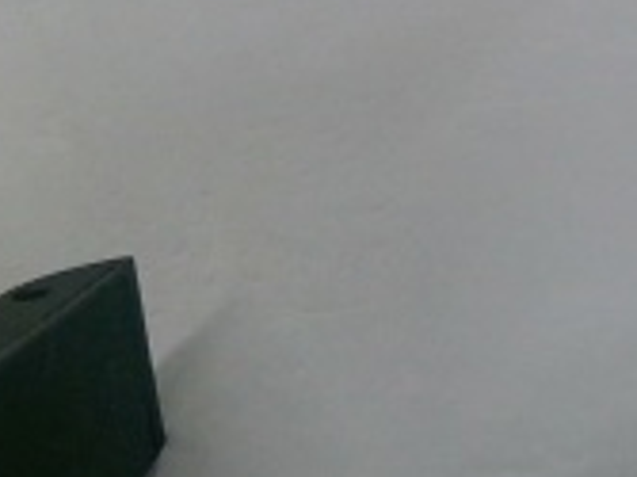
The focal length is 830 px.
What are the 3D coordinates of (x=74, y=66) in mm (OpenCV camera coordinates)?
(-33, -24, 129)

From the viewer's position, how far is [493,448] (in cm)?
9.1

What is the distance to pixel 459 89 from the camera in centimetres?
11.7

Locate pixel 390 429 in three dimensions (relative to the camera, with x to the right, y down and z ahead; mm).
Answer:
(8, 22, 95)

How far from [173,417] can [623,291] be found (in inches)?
2.20

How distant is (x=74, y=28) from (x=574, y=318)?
8.3 centimetres

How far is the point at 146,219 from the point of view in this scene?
11.5 cm

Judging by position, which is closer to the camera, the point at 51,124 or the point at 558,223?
the point at 558,223

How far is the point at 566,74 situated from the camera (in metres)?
0.12

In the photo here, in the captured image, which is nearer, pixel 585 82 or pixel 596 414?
pixel 596 414

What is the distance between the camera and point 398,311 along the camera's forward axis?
0.10m

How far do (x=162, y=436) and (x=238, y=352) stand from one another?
13 millimetres

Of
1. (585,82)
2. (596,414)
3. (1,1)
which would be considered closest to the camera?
(596,414)

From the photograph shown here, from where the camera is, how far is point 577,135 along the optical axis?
0.360ft

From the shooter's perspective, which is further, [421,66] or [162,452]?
[421,66]

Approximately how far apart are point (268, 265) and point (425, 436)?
0.098ft

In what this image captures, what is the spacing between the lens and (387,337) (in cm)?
10.0

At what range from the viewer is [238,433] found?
0.10 m

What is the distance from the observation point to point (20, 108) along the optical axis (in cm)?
12.7

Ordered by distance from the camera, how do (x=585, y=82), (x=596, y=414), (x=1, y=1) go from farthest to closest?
1. (x=1, y=1)
2. (x=585, y=82)
3. (x=596, y=414)

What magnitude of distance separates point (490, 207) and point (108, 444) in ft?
0.18

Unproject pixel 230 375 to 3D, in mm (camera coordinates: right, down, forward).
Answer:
(-10, 16, 102)

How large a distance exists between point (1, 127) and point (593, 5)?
3.32 inches
